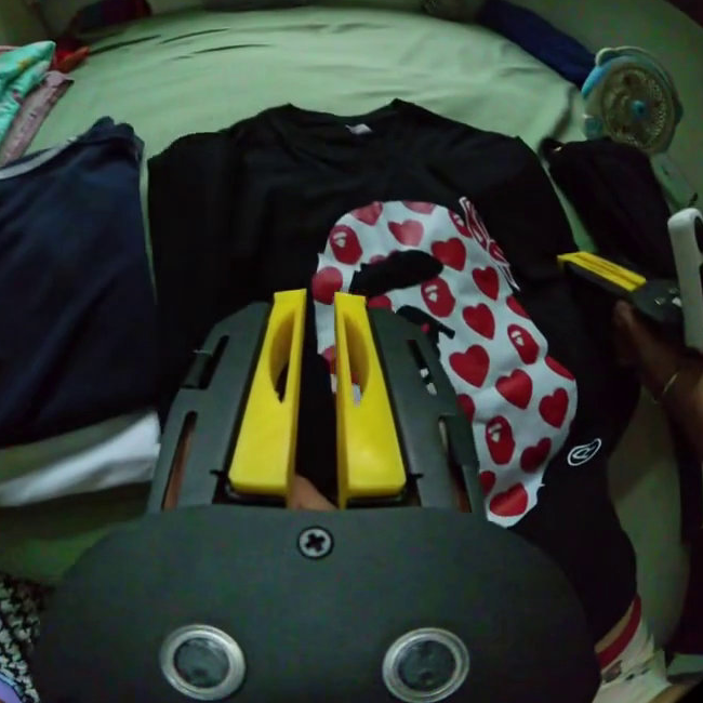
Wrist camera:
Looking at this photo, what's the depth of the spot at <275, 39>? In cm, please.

I'd say 57.8 centimetres.

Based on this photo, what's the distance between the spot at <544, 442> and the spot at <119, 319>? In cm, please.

Around 47.6 centimetres, point to point.

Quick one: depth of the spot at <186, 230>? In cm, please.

It's about 28.9 centimetres away.

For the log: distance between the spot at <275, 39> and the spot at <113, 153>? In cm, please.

About 76.3 centimetres apart.

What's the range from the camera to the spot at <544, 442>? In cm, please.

I'd say 32.4 centimetres.

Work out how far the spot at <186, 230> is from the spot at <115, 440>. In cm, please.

It's about 23.2 centimetres.

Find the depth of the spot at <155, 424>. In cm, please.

Roughly 23.7 centimetres.

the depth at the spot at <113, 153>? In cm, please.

24.6 centimetres or so.

